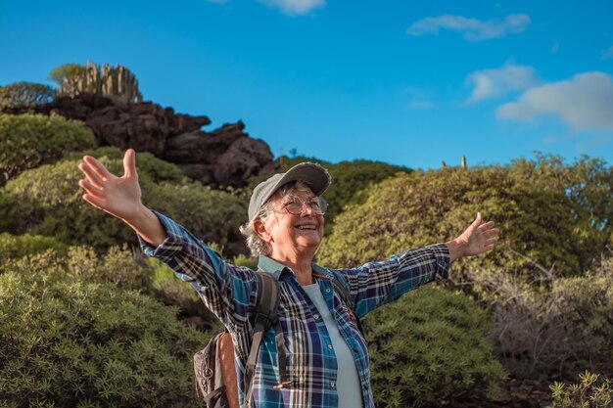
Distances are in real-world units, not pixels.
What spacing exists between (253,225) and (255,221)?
0.07 ft

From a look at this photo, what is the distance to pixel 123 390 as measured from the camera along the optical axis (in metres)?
4.66

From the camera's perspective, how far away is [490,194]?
33.3 feet

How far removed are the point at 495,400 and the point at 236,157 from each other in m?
16.4

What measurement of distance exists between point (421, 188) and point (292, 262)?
7.36 meters

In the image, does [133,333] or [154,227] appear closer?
[154,227]

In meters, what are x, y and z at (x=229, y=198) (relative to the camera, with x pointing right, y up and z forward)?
(-1.77, 0.14, 16.50)

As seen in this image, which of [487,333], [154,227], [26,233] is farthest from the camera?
[26,233]

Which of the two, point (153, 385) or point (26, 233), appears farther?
point (26, 233)

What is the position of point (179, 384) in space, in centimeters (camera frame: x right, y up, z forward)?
(-88, -124, 495)

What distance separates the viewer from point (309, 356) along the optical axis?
2.82m

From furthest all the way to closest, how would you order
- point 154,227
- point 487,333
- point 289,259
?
1. point 487,333
2. point 289,259
3. point 154,227

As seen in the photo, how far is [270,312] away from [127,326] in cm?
262

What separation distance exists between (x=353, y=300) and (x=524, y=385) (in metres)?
4.32

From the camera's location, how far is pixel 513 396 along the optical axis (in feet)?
21.7

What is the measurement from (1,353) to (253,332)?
2442mm

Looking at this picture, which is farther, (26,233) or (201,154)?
(201,154)

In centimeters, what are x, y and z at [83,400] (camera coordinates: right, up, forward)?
(-145, -129, 468)

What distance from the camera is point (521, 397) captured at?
6.55 m

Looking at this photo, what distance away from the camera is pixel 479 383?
6070mm

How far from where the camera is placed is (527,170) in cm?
1717

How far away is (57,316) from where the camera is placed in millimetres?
4836

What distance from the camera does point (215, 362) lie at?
3.03 meters
